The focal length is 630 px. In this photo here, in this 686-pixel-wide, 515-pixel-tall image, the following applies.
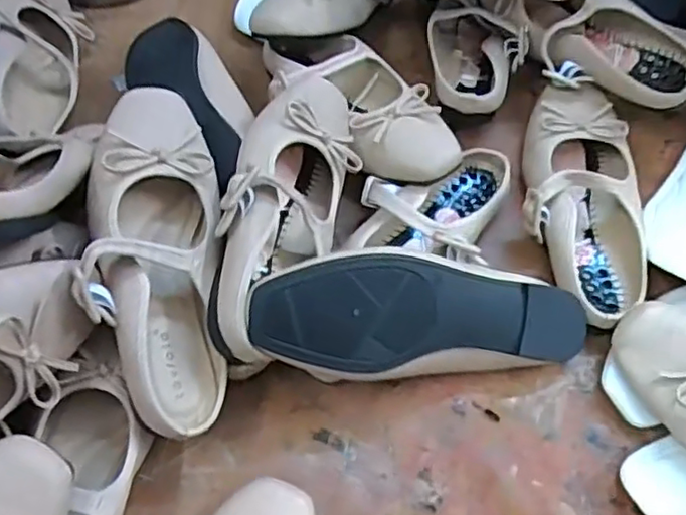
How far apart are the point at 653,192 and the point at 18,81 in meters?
0.57

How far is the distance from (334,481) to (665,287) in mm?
305

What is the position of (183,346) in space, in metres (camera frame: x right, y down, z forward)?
(-0.108, 0.060, 0.425)

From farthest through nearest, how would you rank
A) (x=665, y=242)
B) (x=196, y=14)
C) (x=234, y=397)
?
(x=196, y=14)
(x=665, y=242)
(x=234, y=397)

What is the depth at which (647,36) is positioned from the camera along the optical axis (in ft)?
1.83

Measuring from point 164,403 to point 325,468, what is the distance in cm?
11.7

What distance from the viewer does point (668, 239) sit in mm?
523

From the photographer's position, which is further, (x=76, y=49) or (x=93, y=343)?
(x=76, y=49)

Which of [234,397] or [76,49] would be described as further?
[76,49]

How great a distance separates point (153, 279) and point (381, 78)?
0.934ft

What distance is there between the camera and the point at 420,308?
1.346ft

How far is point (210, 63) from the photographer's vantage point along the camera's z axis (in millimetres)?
548

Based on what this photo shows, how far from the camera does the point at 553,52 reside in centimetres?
58.2

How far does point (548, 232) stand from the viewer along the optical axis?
50.4 centimetres

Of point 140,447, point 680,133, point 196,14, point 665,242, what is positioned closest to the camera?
point 140,447

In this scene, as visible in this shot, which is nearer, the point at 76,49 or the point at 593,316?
the point at 593,316

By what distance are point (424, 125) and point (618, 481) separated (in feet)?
0.98

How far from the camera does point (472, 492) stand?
0.42 m

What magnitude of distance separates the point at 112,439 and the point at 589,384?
342mm

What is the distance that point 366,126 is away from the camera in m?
0.52

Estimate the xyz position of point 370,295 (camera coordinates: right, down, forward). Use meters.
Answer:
(0.018, 0.024, 0.401)

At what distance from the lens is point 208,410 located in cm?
41.1

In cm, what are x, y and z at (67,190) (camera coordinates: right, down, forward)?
(-18.0, -4.4, 41.1)
